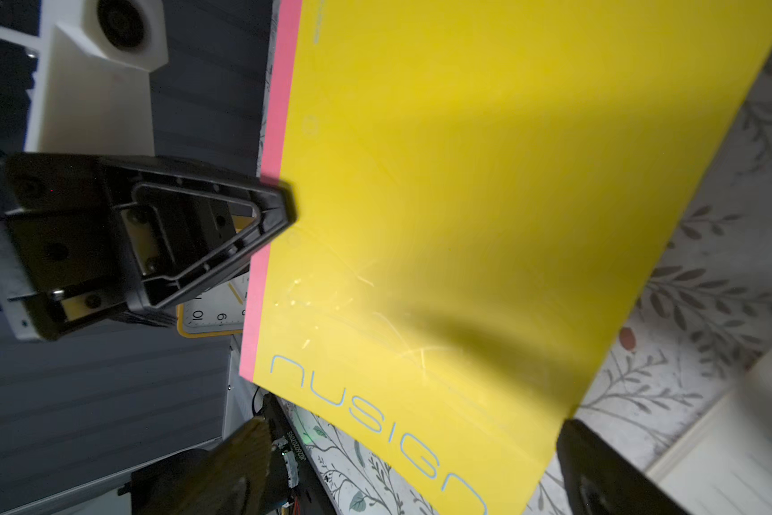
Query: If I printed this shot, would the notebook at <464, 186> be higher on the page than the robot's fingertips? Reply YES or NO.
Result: YES.
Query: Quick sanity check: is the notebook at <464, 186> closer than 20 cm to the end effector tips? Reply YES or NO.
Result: YES.
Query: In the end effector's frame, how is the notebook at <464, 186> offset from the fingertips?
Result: Right by 1.5 cm / up by 6.4 cm / forward by 3.8 cm.
